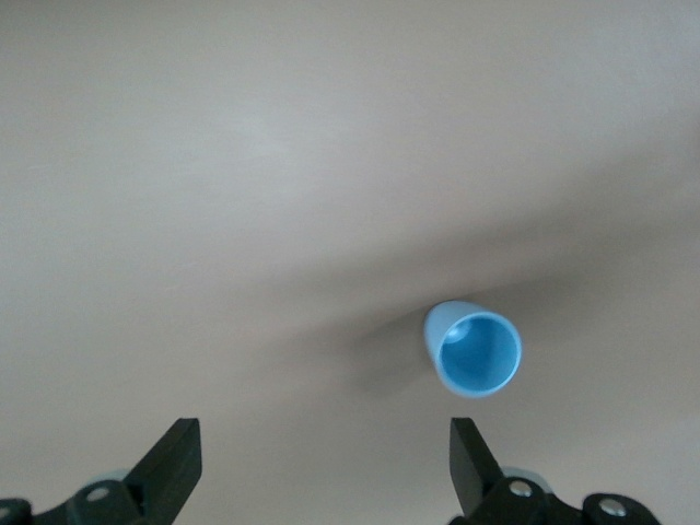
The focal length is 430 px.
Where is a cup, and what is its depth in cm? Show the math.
Position in the image: (475, 347)
Edges: (428, 348), (521, 348)
Span in the image = 521 − 428 = 93 px
Real span ≈ 8.7 cm
Distance from the camera = focal length × real span ÷ span in the image = 430 × 8.7 ÷ 93 = 40.2 cm
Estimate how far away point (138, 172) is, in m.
0.431
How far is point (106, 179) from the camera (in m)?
0.431
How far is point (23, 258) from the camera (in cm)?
43.9
